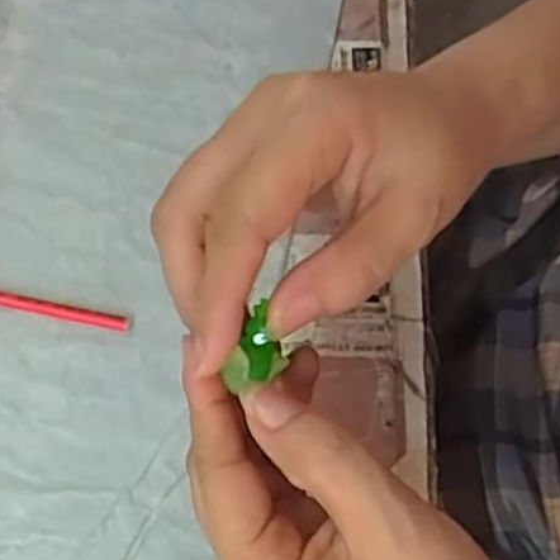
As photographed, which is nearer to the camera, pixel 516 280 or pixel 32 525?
pixel 32 525

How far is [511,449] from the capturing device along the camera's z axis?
0.409 meters

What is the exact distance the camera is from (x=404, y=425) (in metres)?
0.339

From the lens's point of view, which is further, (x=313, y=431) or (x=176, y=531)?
(x=176, y=531)

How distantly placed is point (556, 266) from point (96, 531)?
27.9cm

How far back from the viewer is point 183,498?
0.314m

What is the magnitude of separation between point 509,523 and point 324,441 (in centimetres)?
23.8

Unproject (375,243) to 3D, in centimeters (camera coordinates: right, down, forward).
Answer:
(2.5, -0.9, 23.4)

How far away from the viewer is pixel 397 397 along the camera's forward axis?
0.342 m

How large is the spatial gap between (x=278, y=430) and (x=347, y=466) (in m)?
0.021

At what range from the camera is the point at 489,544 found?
408 mm

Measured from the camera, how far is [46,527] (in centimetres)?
30.2

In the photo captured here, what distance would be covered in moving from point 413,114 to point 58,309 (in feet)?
0.536

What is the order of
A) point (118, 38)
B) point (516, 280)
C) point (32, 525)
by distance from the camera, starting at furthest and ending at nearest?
point (516, 280)
point (118, 38)
point (32, 525)

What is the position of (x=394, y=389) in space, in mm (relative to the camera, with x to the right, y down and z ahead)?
(46, 46, 342)

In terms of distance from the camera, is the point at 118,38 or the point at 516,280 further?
the point at 516,280

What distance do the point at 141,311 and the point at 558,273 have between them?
0.744ft

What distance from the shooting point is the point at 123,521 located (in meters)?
0.306

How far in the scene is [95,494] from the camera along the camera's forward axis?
0.309 m

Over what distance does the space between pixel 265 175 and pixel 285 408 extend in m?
0.063

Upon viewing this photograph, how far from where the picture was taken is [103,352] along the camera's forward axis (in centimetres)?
33.2

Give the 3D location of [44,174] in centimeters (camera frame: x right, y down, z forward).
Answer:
(-10.6, -4.7, 36.0)

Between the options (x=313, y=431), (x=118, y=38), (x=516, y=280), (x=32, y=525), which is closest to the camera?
(x=313, y=431)
